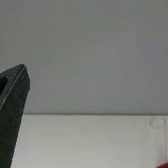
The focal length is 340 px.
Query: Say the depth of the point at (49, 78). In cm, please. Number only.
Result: 61.6
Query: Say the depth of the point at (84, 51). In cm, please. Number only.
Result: 56.4
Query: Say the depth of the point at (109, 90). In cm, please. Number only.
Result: 60.9
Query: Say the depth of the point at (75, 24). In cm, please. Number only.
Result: 53.5
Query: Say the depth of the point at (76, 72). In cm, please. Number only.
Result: 59.8
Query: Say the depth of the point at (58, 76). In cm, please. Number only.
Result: 61.0
